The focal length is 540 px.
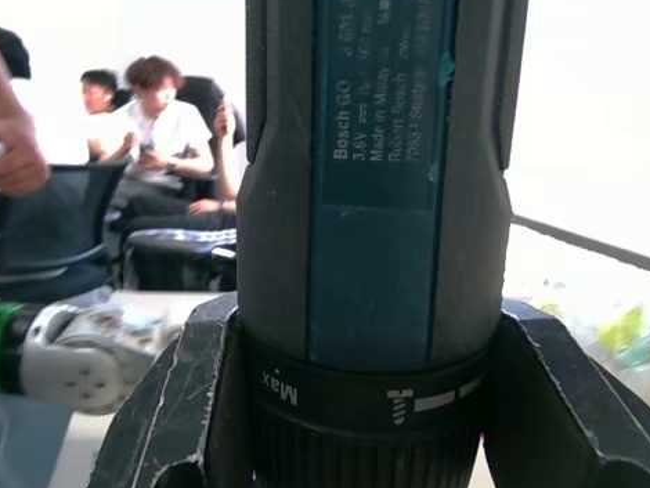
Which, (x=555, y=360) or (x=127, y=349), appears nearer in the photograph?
(x=555, y=360)

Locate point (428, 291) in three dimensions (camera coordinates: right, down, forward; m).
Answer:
(0.013, 0.006, 0.067)

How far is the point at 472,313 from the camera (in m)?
0.07

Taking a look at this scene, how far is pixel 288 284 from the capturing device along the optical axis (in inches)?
2.71

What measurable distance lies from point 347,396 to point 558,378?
0.085 feet

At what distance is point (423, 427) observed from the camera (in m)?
0.07

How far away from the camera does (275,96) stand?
65 millimetres

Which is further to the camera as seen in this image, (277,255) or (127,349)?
(127,349)

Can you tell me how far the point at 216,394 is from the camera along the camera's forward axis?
0.207 ft

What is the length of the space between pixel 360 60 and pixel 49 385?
13.65 inches

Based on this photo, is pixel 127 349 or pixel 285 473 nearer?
pixel 285 473

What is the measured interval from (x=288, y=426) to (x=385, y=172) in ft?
0.12

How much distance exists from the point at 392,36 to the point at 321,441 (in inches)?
2.06

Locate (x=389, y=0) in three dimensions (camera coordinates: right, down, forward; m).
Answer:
(0.007, -0.027, 0.059)

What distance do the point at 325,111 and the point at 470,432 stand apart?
51 mm

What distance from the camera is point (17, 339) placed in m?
0.34

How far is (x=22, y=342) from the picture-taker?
34.1 cm

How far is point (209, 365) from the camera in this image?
0.07m

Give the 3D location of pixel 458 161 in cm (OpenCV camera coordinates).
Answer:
(1.6, -1.0, 6.4)

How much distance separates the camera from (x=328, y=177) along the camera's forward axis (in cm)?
6.4

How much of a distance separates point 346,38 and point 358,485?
59mm
